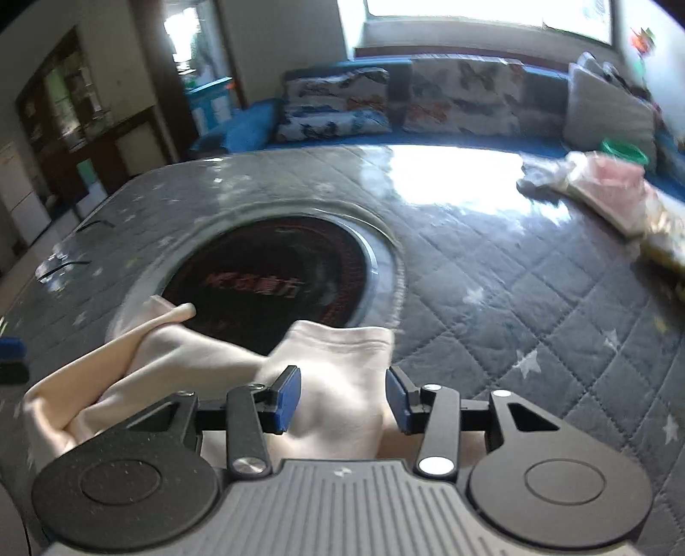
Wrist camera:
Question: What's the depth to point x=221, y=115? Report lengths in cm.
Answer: It's roughly 293.2 cm from the lens.

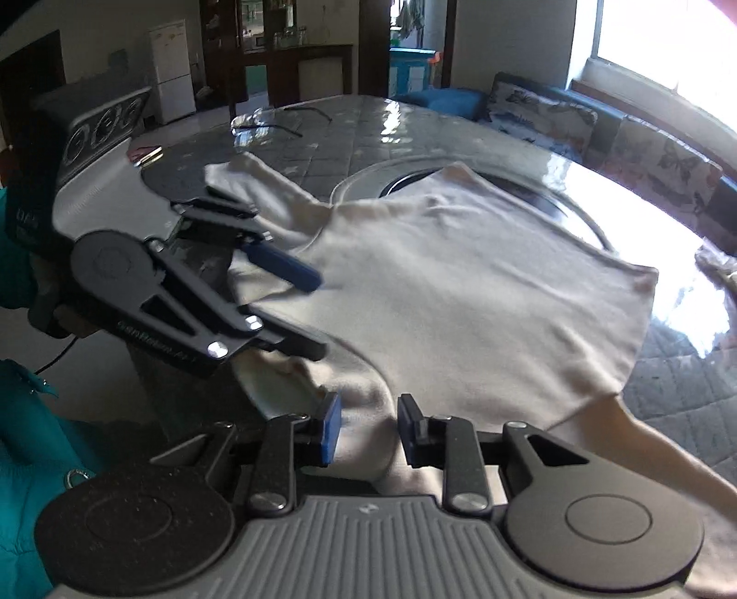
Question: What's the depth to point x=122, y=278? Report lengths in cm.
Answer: It's roughly 12.0 cm from the lens.

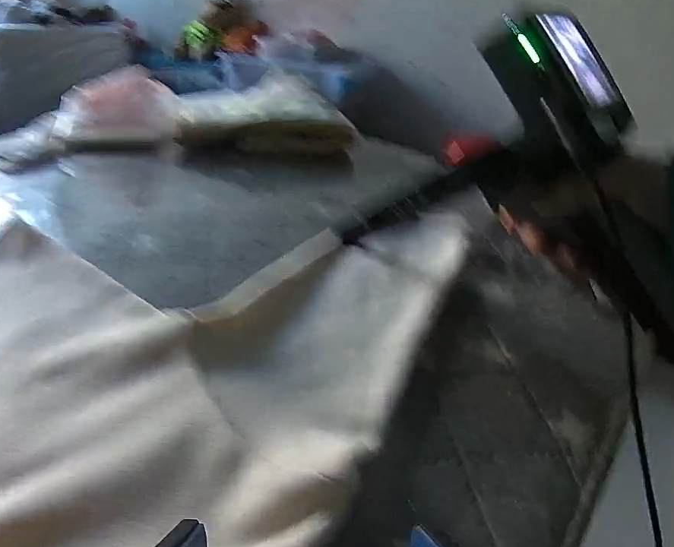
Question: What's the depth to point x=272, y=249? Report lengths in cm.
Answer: It's roughly 37.6 cm from the lens.

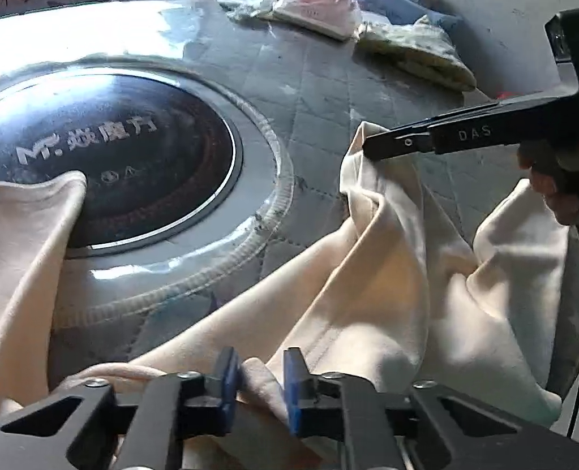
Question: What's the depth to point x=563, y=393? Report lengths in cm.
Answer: It's roughly 23.6 cm from the lens.

